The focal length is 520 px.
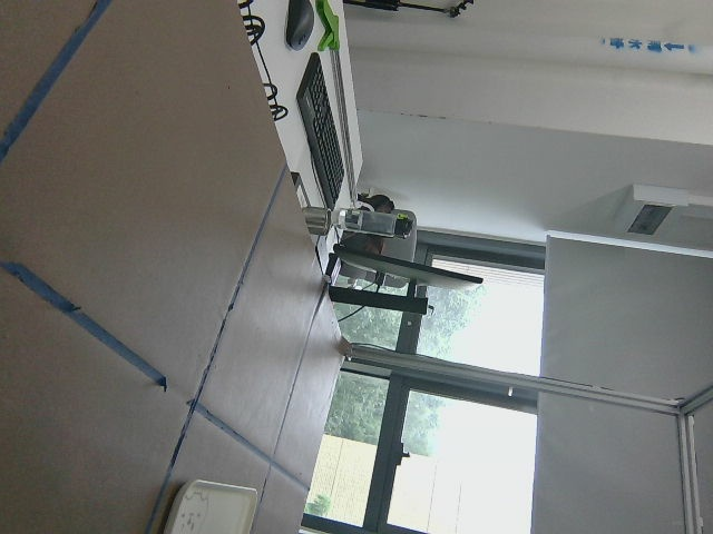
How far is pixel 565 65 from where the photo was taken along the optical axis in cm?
242.4

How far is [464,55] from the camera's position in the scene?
98.14 inches

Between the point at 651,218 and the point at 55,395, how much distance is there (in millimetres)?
2886

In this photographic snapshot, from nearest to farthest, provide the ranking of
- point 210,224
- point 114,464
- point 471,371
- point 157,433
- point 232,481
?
point 114,464
point 157,433
point 210,224
point 232,481
point 471,371

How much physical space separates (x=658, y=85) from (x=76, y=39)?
2.61 metres

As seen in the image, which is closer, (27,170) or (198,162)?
(27,170)

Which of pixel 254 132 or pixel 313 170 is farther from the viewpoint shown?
pixel 313 170

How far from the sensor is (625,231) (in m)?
2.81

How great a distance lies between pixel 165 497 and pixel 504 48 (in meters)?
2.44

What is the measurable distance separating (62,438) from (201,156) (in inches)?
12.42

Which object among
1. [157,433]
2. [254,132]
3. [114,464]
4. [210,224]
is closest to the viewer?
[114,464]

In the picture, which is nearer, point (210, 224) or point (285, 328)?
point (210, 224)

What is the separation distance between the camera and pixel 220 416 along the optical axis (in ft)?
2.40

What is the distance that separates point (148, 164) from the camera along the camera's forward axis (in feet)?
1.61

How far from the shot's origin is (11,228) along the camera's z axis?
0.35 m

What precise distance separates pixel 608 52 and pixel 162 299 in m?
2.50

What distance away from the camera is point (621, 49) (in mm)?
2365

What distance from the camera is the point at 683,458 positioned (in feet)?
4.29

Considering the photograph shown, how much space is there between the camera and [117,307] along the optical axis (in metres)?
0.47

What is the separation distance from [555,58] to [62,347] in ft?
8.35

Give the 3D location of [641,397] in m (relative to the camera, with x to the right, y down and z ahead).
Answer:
(0.752, 0.339, 1.369)

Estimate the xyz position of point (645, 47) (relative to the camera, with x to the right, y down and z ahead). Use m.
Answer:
(1.317, -1.019, 2.354)

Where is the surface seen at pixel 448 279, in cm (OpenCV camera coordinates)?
(19.4, 2.1, 110.3)
